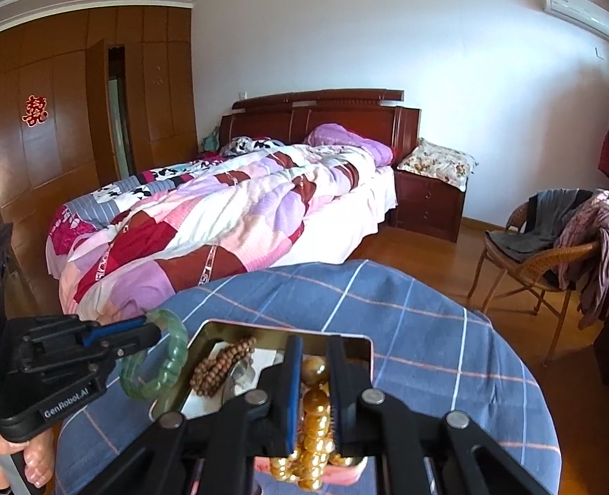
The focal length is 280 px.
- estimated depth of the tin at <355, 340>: 0.3 meters
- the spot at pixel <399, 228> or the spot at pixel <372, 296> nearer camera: the spot at pixel <372, 296>
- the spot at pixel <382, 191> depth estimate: 1.7 meters
